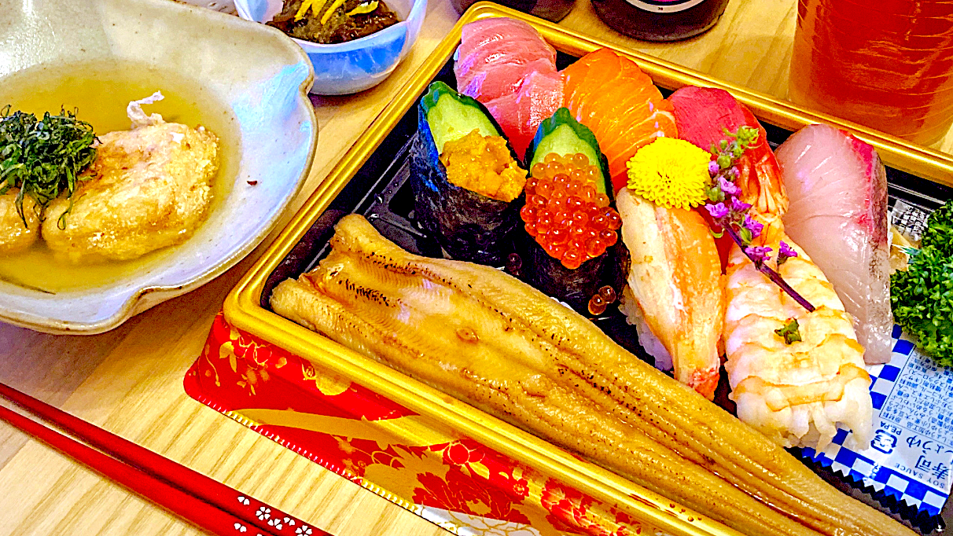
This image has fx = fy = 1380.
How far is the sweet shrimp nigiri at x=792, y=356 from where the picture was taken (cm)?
34.2cm
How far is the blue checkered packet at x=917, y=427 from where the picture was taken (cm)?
34.3cm
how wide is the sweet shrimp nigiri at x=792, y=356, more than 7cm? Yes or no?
No
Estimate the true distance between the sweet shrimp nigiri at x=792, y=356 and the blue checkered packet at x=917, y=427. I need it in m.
0.036m
